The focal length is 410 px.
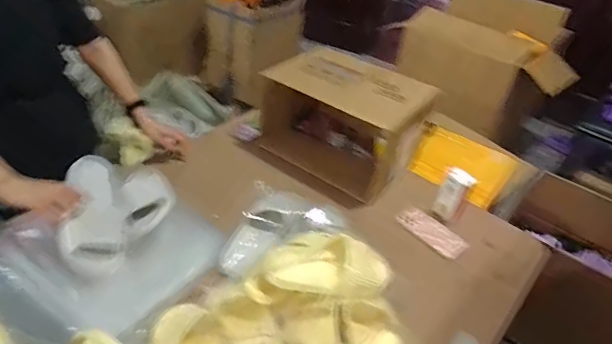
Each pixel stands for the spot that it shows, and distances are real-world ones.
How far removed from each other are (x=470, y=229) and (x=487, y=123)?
1119mm

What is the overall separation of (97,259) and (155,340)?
20.8cm

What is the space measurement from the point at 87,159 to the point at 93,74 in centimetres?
37.5

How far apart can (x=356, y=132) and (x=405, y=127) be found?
7.37 inches

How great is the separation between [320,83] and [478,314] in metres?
0.719

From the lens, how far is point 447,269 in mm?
1049

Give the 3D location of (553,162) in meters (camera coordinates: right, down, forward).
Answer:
(1.353, -0.053, 2.254)

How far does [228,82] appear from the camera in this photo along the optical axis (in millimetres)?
2226

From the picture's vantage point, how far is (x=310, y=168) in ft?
4.231

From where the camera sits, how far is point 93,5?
216.7 cm

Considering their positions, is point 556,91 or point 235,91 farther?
point 235,91

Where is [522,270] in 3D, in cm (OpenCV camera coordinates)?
(50.2, 22.9, 95.9)

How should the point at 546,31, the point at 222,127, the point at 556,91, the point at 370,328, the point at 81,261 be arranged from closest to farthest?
1. the point at 370,328
2. the point at 81,261
3. the point at 222,127
4. the point at 556,91
5. the point at 546,31

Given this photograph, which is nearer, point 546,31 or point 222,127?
point 222,127

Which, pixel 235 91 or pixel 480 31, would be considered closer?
pixel 480 31

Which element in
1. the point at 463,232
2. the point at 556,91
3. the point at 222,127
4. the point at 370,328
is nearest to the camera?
the point at 370,328

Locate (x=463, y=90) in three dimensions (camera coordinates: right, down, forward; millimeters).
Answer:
(769, -400, 2021)

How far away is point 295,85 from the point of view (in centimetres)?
116.9

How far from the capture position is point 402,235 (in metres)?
1.104

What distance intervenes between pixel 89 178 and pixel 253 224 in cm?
35.5

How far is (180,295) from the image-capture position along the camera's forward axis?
2.647ft

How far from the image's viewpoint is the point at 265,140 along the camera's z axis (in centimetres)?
127.6

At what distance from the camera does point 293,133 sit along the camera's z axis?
4.135 ft
